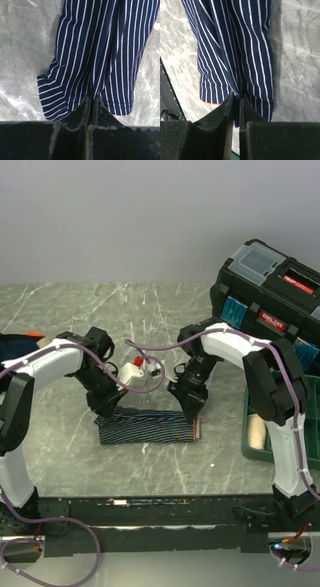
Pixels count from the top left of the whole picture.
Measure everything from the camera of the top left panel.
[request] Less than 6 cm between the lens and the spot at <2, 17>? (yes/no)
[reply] no
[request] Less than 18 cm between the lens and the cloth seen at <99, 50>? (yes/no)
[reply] yes
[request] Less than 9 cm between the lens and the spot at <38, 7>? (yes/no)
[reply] no
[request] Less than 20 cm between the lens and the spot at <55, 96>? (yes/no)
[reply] yes
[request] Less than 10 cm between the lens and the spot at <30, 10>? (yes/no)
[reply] no
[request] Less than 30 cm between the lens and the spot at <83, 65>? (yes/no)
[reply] yes
